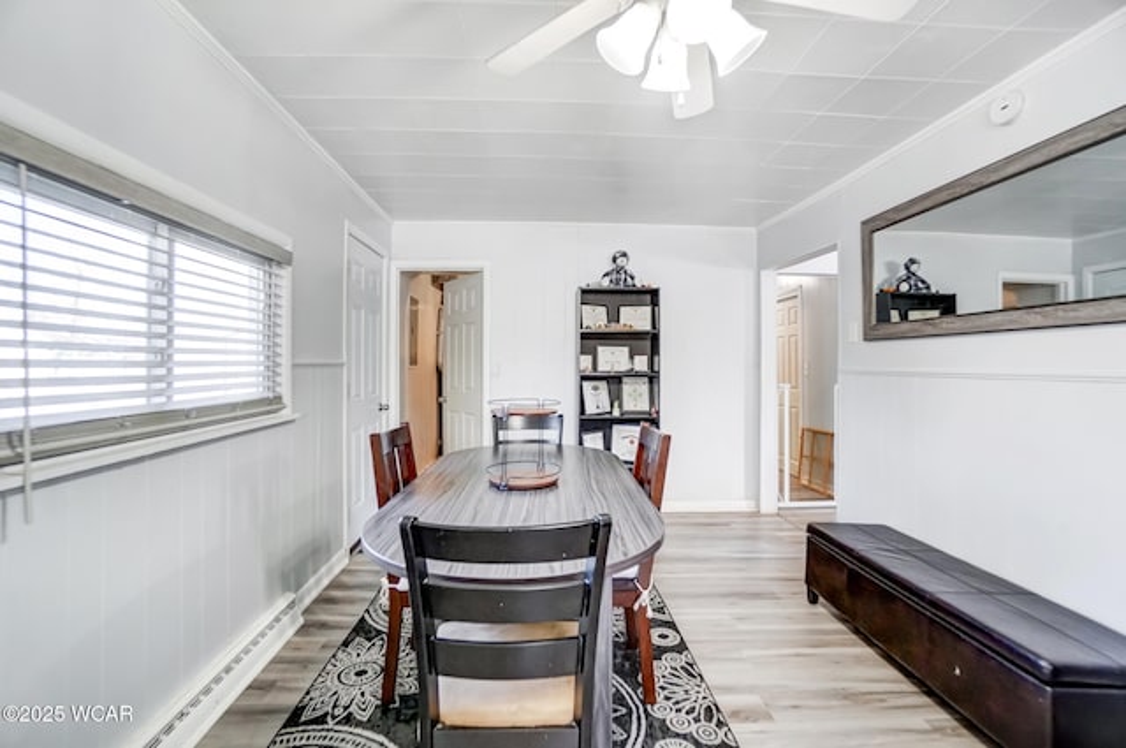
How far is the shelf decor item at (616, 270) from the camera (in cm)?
382.4
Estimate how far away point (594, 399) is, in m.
3.86
